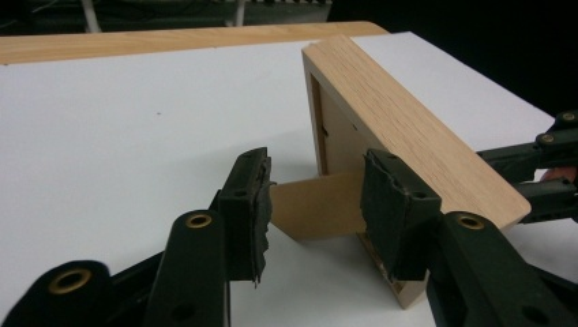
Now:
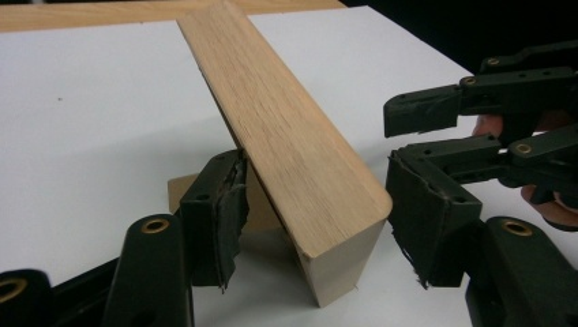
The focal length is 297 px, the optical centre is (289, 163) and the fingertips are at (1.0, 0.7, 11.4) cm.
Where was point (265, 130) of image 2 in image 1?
[404, 139]
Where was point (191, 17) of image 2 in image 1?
[315, 47]
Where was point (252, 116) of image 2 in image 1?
[393, 130]
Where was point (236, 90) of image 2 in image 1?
[373, 109]
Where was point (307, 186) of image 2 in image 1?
[455, 187]
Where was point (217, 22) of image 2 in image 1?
[340, 52]
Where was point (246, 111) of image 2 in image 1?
[386, 126]
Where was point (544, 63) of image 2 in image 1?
out of view
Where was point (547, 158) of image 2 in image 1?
out of view
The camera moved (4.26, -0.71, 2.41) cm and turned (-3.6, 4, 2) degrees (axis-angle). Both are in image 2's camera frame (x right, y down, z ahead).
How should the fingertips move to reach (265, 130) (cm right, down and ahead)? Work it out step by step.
Same point in image 1: (404, 139)
Lens distortion: small
Corrected for the turn = (404, 139) rotated by (3.6, -4, -2) degrees = (380, 117)
Disparity in x = 380 − 265 = 115 px
Pixels from centre = 380 − 289 = 91 px
Depth = (focal length × move right − pixels from centre × move ahead) ÷ disparity = (297 × 4.26 − 91 × 2.41) ÷ 115 = (1265.22 − 219.31) ÷ 115 = 1045.91 ÷ 115 = 9.1 cm
Right of the camera = (x − centre x) × depth ÷ focal length = (265 − 289) × 9.1 ÷ 297 = -0.7 cm
Down from the camera = (y − centre y) × depth ÷ focal length = (130 − 163) × 9.1 ÷ 297 = -1.0 cm
Offset = (right, down, depth) − fingertips = (-0.7, -1.0, 9.1) − (1.0, 0.7, 11.4) = (-1.7, -1.7, -2.3) cm
Between the fingers? no
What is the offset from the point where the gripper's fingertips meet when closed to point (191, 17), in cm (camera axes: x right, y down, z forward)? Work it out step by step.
Same point in image 1: (315, 47)
Lens distortion: small
Corrected for the turn = (315, 47) rotated by (3.6, -4, -2) degrees = (290, 25)
Disparity in x = 290 − 191 = 99 px
Pixels from centre = 290 − 289 = 1 px
Depth = (focal length × move right − pixels from centre × move ahead) ÷ disparity = (297 × 4.26 − 1 × 2.41) ÷ 99 = (1265.22 − 2.41) ÷ 99 = 1262.81 ÷ 99 = 12.8 cm
Right of the camera = (x − centre x) × depth ÷ focal length = (191 − 289) × 12.8 ÷ 297 = -4.2 cm
Down from the camera = (y − centre y) × depth ÷ focal length = (17 − 163) × 12.8 ÷ 297 = -6.3 cm
Offset = (right, down, depth) − fingertips = (-4.2, -6.3, 12.8) − (1.0, 0.7, 11.4) = (-5.2, -7.0, 1.4) cm
Between the fingers? no
